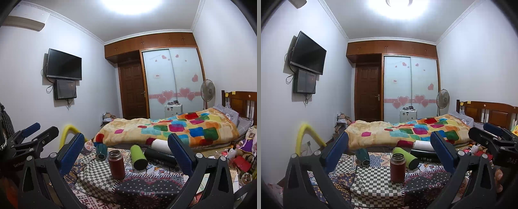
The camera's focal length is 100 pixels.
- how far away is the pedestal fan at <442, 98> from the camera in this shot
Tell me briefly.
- Close to 1.91 m.
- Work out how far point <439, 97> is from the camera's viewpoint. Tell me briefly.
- 1.91 m.
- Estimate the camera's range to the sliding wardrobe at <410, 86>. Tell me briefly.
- Around 2.44 m.
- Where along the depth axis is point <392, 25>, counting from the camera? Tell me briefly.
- Looks like 1.71 m.
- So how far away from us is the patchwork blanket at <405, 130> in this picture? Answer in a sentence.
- It's roughly 1.01 m from the lens.
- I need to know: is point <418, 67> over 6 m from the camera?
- No
